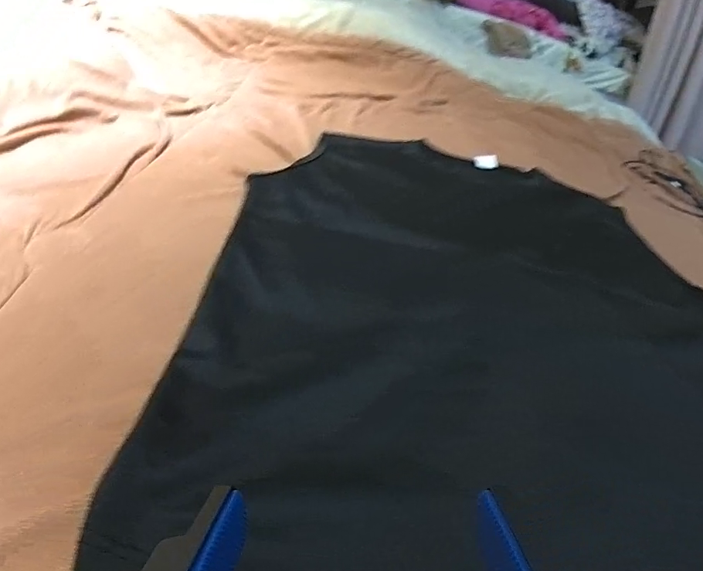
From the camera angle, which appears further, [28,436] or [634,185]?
[634,185]

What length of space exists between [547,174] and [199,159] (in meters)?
0.47

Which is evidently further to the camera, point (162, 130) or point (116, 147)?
point (162, 130)

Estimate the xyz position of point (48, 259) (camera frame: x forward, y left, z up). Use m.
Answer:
(0.293, 0.220, 0.028)

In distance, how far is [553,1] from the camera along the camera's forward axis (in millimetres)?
1507

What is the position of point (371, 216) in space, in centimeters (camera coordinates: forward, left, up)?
(40.3, -1.6, 5.9)

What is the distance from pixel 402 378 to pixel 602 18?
194.0 centimetres

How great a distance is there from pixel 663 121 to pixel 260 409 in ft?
6.36

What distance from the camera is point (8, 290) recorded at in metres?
0.26

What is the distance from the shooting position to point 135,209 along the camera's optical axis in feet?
1.20

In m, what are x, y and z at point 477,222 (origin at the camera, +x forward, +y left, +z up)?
(0.438, -0.119, 0.063)

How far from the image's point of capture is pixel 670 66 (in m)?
1.35

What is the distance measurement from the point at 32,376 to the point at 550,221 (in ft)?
1.62

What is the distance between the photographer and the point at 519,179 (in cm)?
57.9

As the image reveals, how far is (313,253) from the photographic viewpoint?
0.34 metres

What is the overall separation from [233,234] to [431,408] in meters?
0.20

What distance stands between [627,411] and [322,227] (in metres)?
0.26

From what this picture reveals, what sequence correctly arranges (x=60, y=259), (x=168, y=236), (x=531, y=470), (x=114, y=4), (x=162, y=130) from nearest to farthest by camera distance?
1. (x=531, y=470)
2. (x=60, y=259)
3. (x=168, y=236)
4. (x=162, y=130)
5. (x=114, y=4)

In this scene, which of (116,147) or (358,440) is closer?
(358,440)

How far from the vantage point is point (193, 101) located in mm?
641

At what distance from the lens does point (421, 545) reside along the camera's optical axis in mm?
171

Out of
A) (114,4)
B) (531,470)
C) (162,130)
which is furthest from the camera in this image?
(114,4)

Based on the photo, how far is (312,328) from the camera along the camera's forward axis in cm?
27.2
